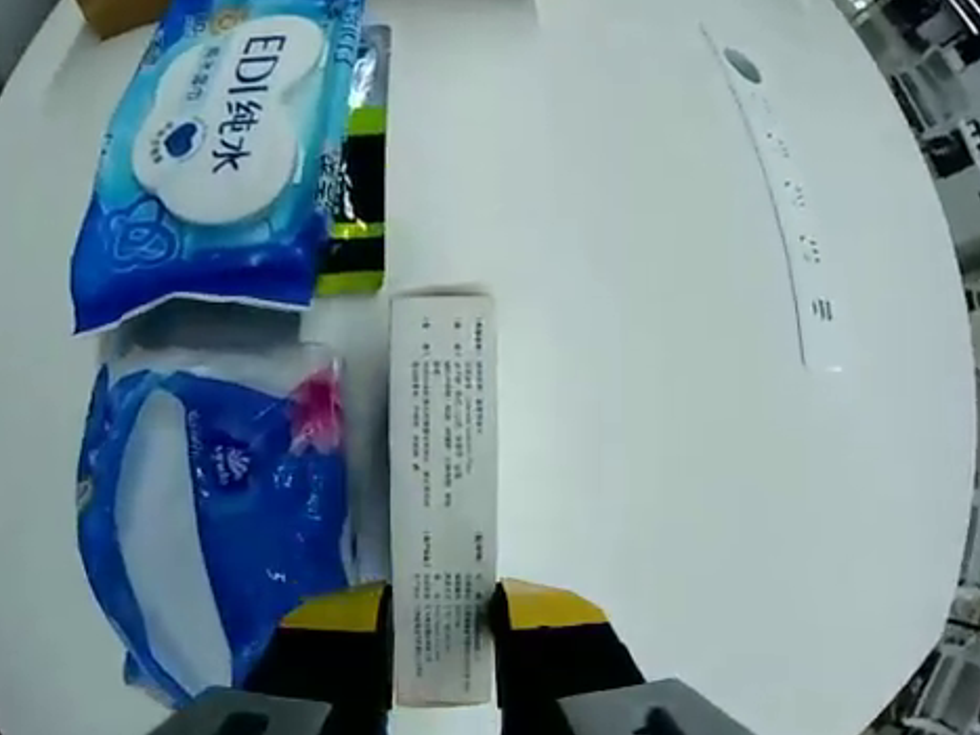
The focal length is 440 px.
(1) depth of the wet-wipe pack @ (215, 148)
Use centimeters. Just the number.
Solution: 13.1
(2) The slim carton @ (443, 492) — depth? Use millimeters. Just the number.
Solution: 109
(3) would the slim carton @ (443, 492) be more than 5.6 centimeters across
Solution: no
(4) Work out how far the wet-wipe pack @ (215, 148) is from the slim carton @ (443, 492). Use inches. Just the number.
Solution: 5.7
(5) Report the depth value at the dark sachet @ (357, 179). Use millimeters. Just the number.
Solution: 172
